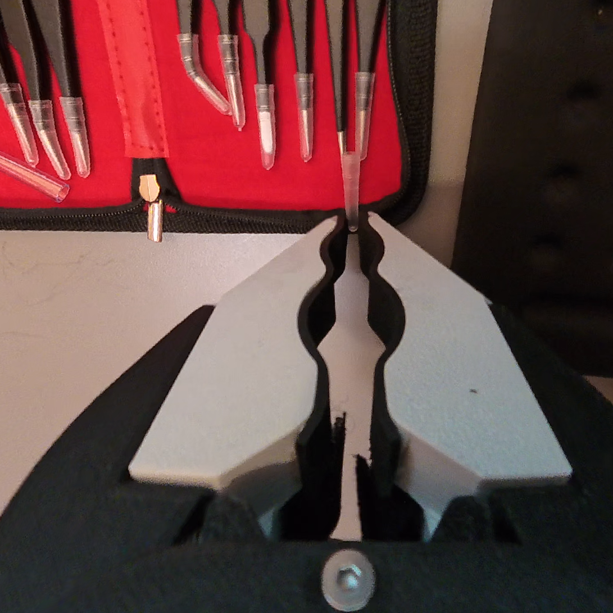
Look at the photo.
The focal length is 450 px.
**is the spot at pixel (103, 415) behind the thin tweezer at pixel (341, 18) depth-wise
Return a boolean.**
False

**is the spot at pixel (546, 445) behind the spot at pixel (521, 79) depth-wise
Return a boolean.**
False

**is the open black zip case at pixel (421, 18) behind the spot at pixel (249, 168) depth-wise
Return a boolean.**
False

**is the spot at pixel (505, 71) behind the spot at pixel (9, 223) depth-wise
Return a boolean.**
False

